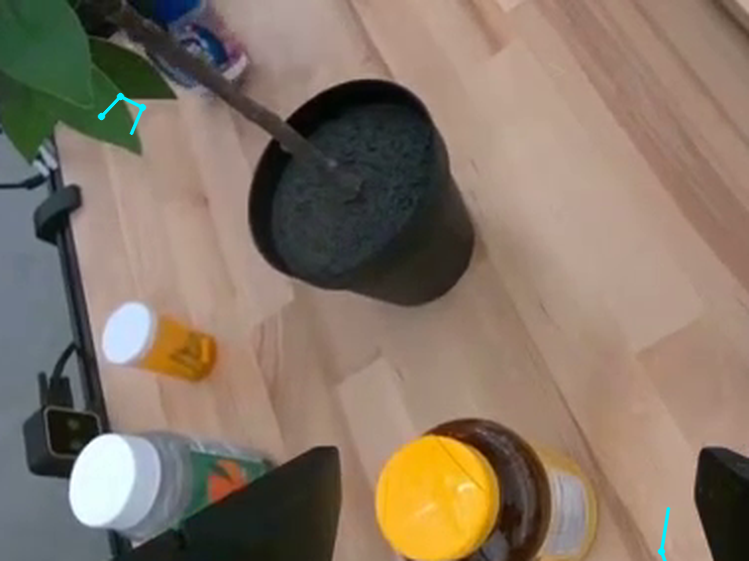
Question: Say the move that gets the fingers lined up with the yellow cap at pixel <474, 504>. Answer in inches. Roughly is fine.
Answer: Jog 0 inches left and 3 inches down.

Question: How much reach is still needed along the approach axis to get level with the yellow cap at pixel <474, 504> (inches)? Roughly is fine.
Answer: Around 4 inches forward.

